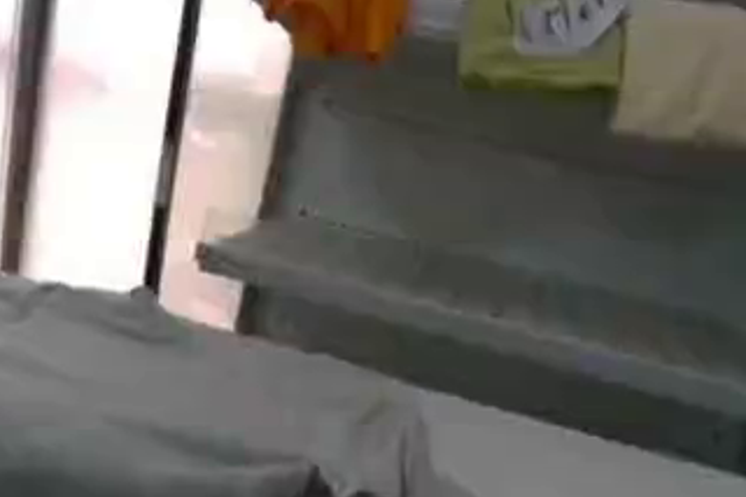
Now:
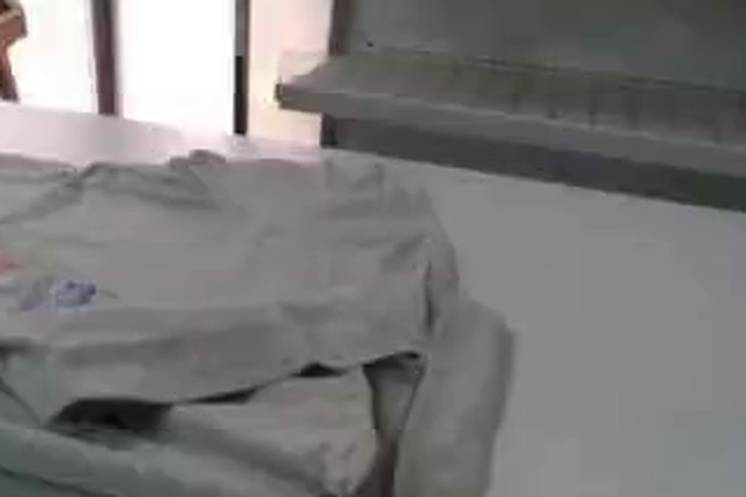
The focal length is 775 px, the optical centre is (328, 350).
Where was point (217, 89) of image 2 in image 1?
[134, 237]
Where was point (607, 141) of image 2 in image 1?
[553, 349]
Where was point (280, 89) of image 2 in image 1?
[202, 249]
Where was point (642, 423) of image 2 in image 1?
out of view
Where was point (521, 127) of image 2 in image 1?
[461, 323]
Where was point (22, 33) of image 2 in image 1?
out of view
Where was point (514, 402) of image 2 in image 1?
out of view
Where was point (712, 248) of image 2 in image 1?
out of view
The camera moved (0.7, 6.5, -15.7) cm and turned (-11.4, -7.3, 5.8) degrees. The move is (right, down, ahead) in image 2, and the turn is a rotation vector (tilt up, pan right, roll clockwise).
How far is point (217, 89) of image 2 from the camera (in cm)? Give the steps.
In image 1: (134, 237)
Lens distortion: small
Without the rotation = (134, 237) rotated by (11.4, 7.3, -5.8) degrees = (211, 94)
Parallax in x = 211 − 217 = -6 px, too small to triangulate
Estimated depth ≈ 188.6 cm
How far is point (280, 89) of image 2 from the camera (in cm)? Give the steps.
In image 1: (202, 249)
Lens distortion: small
Without the rotation = (202, 249) rotated by (11.4, 7.3, -5.8) degrees = (281, 97)
Parallax in y = 97 − 89 = 8 px, too small to triangulate
Estimated depth ≈ 120.1 cm
